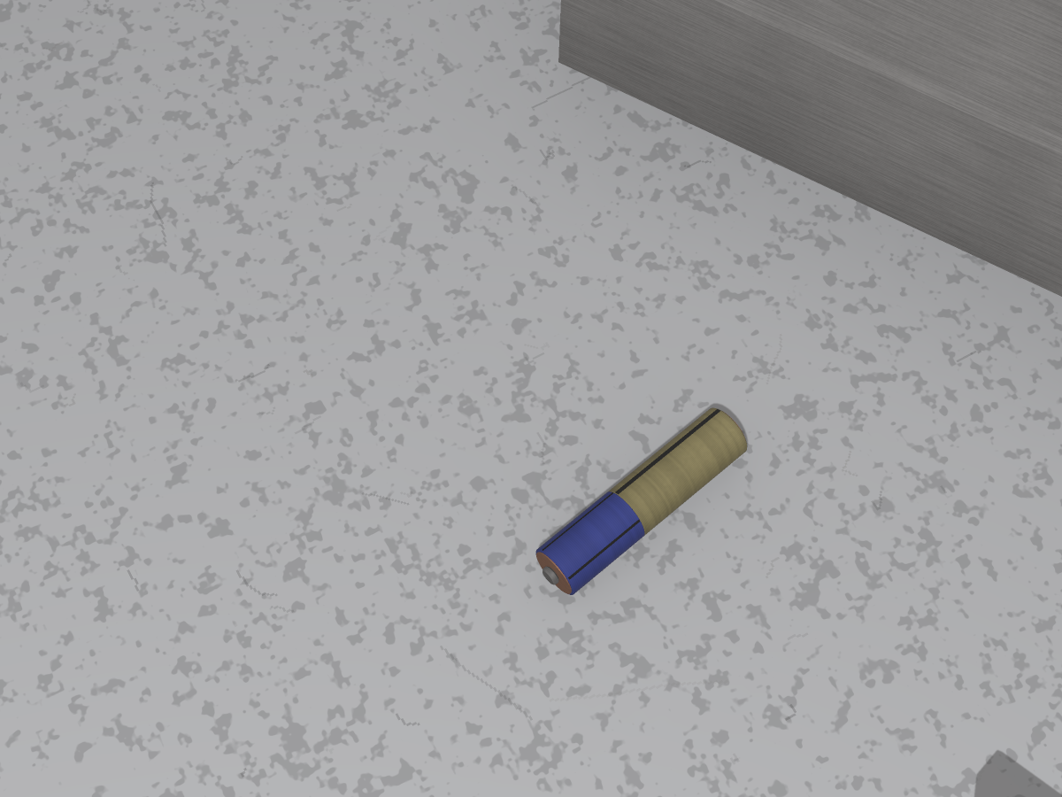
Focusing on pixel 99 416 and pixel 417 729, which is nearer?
pixel 417 729

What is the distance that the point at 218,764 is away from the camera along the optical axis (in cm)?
30.5

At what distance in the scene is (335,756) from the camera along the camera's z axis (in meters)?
0.31

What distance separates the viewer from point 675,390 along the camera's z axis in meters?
0.34

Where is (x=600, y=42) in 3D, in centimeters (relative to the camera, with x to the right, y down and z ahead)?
(1.4, -7.3, 35.9)

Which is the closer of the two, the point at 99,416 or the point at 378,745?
the point at 378,745

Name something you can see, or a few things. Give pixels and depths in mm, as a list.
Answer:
- battery [641,501]: 317 mm

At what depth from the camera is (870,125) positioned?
0.34 m

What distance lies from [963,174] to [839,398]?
0.05m

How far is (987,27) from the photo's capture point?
14.71 inches

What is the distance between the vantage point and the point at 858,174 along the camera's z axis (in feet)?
1.15

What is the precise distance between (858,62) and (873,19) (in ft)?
0.18

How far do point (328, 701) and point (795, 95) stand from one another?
0.477ft

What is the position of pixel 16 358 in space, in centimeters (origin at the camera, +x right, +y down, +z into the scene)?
(-10.0, -0.8, 34.0)

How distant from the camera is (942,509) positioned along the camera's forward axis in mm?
328

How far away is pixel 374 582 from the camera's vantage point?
32.0 centimetres

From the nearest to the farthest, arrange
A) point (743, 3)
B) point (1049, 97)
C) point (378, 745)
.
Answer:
point (378, 745), point (743, 3), point (1049, 97)
